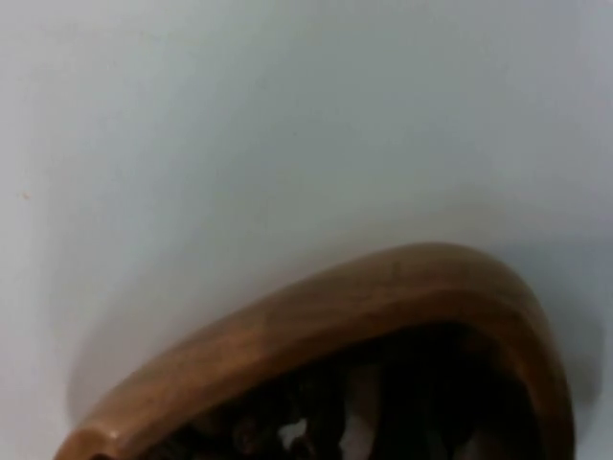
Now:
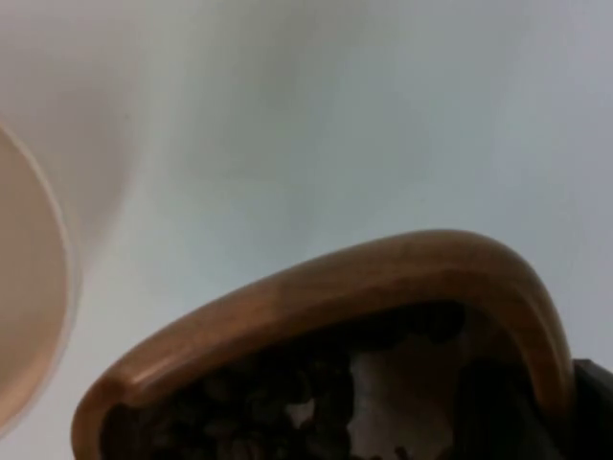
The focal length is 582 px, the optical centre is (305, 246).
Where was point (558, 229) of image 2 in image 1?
out of view
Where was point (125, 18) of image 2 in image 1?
out of view
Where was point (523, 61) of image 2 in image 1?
out of view
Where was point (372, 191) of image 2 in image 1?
out of view
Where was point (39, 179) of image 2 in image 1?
out of view
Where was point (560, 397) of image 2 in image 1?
on the gripper
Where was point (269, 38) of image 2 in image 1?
out of view
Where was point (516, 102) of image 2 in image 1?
out of view
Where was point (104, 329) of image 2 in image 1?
out of view
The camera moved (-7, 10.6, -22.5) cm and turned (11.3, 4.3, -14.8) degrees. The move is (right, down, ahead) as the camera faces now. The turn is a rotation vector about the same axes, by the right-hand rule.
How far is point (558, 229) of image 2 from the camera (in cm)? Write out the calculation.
In image 1: out of view, so can't triangulate
Depth by eye ≈ 35.6 cm
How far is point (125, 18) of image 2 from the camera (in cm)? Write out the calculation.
In image 1: out of view, so can't triangulate
Depth by eye ≈ 32.0 cm
